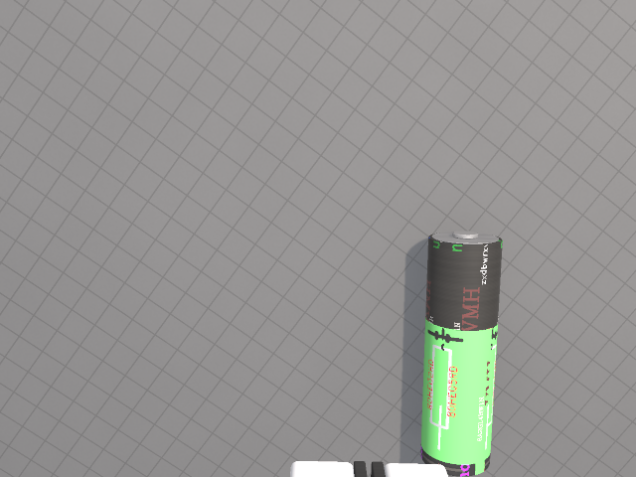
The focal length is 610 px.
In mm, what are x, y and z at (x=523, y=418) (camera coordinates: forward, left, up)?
(200, -67, -59)

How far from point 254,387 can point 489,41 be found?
0.418ft

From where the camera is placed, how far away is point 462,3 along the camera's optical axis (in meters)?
0.176

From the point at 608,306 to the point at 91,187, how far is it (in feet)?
0.539

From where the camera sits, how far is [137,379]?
19.4 centimetres

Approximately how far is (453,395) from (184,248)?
0.298 ft

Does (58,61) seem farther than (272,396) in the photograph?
No

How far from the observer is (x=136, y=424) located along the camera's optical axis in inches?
7.75

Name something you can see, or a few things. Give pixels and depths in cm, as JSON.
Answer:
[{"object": "battery", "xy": [460, 350], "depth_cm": 17.3}]

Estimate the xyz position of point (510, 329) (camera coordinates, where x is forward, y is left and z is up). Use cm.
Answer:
(19.4, -6.1, -2.9)

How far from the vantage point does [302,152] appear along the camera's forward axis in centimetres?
18.3

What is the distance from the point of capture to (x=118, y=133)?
18.0 centimetres

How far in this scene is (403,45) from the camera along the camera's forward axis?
17.8 cm

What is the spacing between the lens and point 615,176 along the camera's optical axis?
18.6 cm

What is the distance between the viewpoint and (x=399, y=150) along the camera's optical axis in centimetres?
18.3

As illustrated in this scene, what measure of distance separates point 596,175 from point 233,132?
11.1cm

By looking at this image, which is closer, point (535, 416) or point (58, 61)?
point (58, 61)
